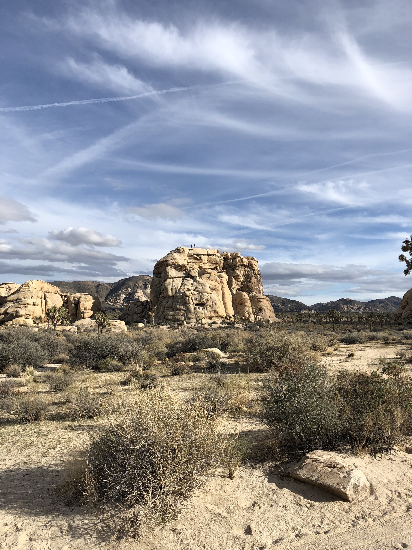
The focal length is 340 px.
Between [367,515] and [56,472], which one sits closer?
[367,515]

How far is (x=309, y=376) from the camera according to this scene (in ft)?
20.9

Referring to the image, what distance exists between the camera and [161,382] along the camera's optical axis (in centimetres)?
1095

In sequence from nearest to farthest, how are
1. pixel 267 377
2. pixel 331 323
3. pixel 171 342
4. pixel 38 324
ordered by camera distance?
pixel 267 377, pixel 171 342, pixel 38 324, pixel 331 323

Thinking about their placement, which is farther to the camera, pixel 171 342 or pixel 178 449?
pixel 171 342

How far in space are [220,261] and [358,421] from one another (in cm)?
5631

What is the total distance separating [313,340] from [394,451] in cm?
1657

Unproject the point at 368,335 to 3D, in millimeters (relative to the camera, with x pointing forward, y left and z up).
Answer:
(27109, -12995, -4867)

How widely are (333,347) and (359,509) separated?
1955 cm

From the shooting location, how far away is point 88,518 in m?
3.87

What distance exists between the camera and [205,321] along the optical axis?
4994 cm

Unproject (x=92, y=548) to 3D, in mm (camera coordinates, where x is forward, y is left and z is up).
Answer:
(3453, 1158, -2791)

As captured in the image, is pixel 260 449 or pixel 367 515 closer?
pixel 367 515

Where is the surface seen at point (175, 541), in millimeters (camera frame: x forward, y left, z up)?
(3549, 317, -2797)

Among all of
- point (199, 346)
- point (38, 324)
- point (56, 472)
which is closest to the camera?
point (56, 472)

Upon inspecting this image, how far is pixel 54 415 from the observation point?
8.04 m

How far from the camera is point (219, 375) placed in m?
10.4

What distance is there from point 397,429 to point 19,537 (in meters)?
5.37

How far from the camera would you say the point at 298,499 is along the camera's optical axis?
4.21 m

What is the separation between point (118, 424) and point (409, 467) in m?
4.22

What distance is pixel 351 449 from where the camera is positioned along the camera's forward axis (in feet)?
17.0

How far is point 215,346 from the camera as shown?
66.0 feet

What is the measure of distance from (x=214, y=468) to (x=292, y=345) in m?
9.24
